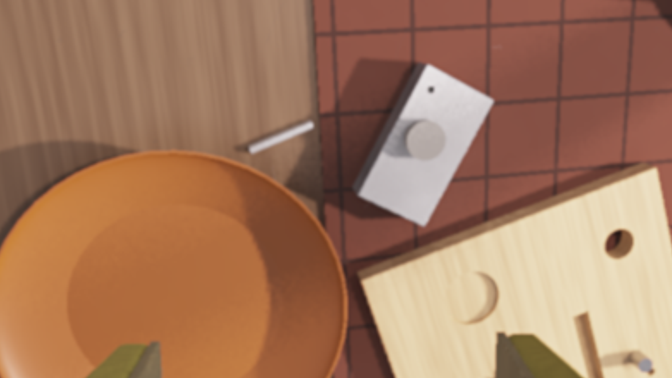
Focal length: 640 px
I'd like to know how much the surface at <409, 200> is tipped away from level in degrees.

0

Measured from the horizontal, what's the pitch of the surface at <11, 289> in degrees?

34

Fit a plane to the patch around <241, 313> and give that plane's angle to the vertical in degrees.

90

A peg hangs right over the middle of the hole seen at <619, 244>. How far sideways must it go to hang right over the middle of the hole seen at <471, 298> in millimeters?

88

